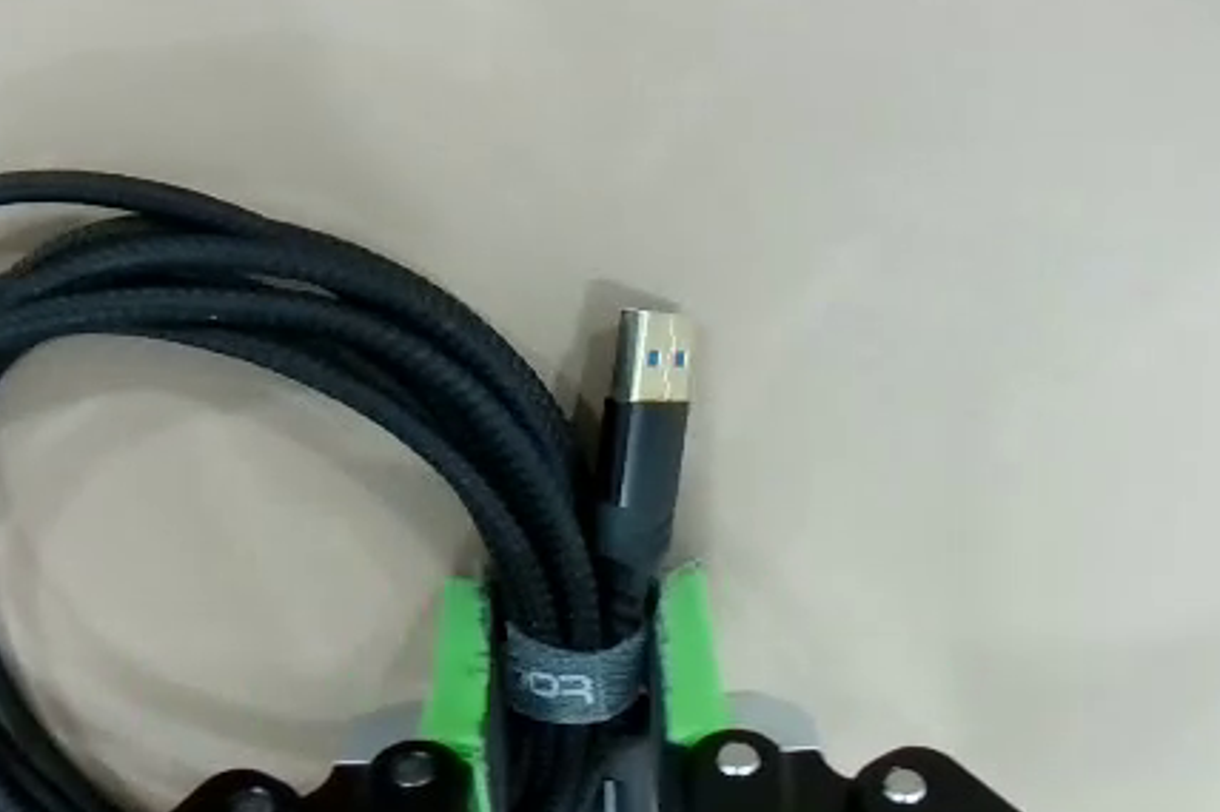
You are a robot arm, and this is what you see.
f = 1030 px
Compute the depth of the USB plug seen at column 645, row 408 in camera coordinates.
13.2 cm

How far does the USB plug seen at column 645, row 408 extend at its longest?
3.4 cm

How much is the width of the USB plug seen at column 645, row 408?
1.1 cm

